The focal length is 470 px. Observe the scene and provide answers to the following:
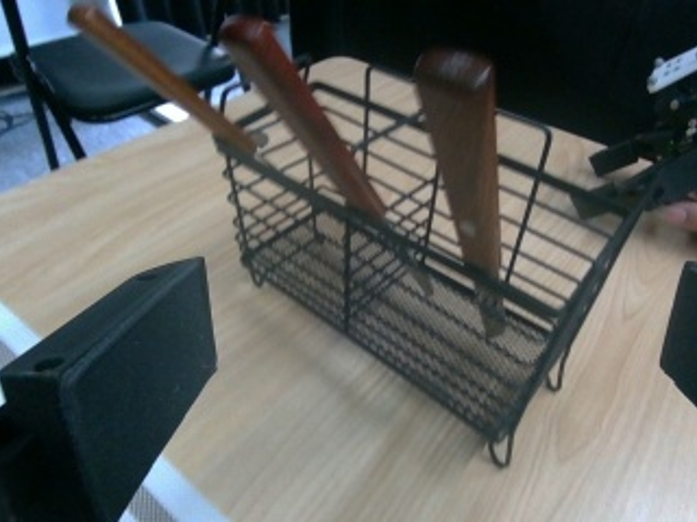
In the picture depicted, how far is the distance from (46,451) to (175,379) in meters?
0.022

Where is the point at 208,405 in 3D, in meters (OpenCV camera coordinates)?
(-0.080, 0.083, 0.280)

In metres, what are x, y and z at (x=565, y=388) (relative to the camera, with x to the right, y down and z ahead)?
(0.134, 0.079, 0.281)

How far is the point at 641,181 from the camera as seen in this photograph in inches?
13.89

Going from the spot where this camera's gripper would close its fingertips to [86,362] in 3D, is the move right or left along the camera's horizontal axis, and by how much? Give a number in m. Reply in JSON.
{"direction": "left", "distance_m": 0.053}

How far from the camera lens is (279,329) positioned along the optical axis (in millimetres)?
318

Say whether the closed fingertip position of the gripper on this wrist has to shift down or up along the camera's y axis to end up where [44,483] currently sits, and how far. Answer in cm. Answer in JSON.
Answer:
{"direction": "down", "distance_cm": 2.0}

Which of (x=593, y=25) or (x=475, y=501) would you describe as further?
(x=593, y=25)

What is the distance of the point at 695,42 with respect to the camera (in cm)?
100.9

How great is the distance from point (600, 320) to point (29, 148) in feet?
6.310

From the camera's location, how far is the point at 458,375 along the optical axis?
285 millimetres

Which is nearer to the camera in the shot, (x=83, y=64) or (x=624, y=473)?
(x=624, y=473)

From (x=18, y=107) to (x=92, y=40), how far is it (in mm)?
2133

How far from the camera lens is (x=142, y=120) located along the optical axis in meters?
1.760

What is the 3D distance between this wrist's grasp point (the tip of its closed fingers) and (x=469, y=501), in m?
0.173

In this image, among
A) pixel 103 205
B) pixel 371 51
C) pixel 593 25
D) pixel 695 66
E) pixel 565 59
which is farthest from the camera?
pixel 371 51

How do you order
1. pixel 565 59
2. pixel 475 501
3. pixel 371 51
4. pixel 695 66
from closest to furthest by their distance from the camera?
pixel 475 501, pixel 695 66, pixel 565 59, pixel 371 51

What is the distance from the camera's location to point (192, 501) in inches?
9.46

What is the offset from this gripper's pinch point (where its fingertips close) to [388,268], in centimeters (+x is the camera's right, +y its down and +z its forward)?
(1.0, -0.2, 24.5)

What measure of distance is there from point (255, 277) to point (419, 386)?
0.146 meters

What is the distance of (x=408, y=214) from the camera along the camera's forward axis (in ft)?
1.212

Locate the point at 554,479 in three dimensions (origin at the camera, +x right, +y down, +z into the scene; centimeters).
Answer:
(10.9, 11.6, 24.0)

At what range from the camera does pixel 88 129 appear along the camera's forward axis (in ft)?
5.636

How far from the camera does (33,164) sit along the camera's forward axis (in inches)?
64.72

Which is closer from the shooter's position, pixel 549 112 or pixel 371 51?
pixel 549 112

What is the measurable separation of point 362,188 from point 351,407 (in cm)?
14.3
